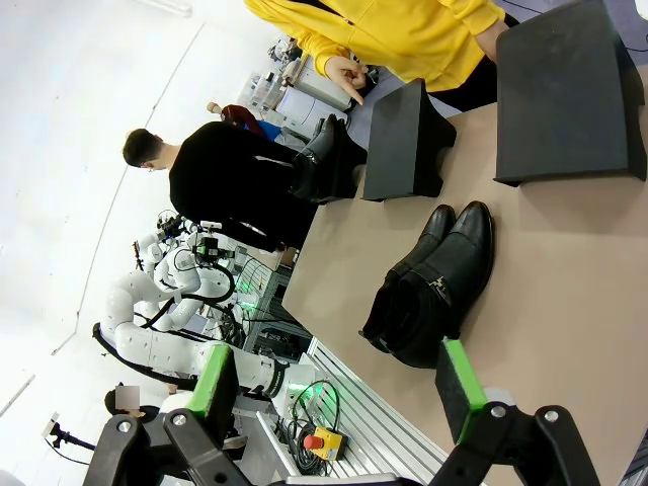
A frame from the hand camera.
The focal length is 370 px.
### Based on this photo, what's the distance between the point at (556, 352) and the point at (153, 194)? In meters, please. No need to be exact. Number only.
5.8

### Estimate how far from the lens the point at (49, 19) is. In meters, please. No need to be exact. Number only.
3.6

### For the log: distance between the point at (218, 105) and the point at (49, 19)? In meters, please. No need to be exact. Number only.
3.3

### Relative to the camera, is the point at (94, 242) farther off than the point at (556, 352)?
Yes

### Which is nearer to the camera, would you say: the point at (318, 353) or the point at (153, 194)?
point at (318, 353)

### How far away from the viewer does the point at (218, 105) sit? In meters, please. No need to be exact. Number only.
5.0

